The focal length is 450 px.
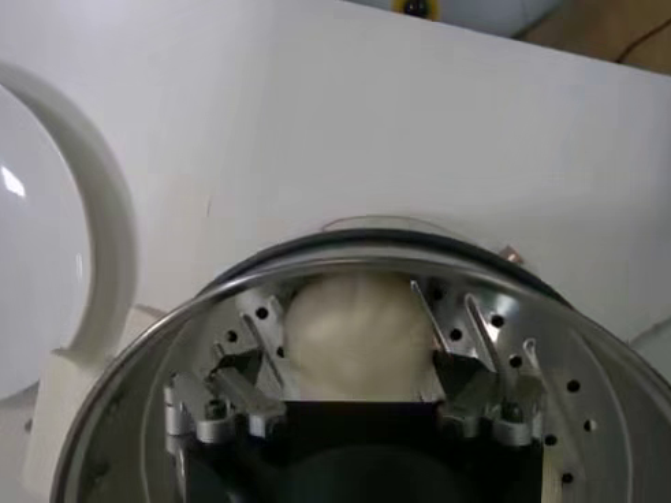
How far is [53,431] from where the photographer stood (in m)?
0.445

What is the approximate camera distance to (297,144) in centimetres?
37.6

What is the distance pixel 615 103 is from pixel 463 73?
0.393ft

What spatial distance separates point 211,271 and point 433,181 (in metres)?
0.210

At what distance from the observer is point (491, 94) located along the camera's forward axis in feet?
1.173

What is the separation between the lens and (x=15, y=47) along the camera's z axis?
0.379 meters

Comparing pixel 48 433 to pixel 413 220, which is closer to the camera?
pixel 413 220

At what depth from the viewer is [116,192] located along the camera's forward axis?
0.395 m

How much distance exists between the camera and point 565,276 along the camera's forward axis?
377mm

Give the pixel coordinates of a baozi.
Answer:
[357, 341]

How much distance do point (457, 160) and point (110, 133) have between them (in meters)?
0.298

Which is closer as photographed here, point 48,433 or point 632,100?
point 632,100

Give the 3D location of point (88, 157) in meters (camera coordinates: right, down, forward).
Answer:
(-0.219, -0.083, 0.390)

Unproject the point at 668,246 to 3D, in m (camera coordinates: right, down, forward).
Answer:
(0.273, -0.004, 0.368)

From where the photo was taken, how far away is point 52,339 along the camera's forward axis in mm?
416

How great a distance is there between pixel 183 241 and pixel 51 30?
0.209 metres

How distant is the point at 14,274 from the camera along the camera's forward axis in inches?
16.26

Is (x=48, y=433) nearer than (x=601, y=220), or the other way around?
(x=601, y=220)
